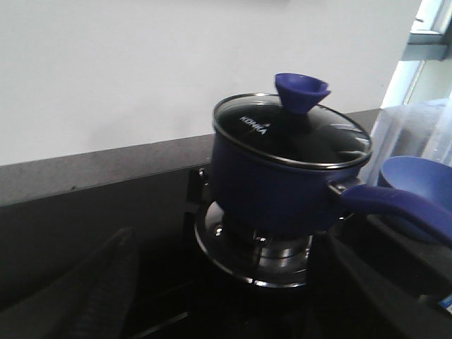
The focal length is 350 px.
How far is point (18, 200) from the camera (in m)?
0.427
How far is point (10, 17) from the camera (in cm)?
39.9
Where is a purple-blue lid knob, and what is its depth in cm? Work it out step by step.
Location: (300, 92)
Endpoints: (277, 89), (322, 98)
Size in the image = sqrt((322 - 277)^2 + (98 - 89)^2) = 46 px
Actual size ≈ 4.4 cm
Depth = focal length * actual size / size in the image = 350 * 4.4 / 46 = 33.5 cm
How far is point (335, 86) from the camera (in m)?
0.777
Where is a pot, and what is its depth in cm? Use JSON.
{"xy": [289, 155], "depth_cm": 30.1}
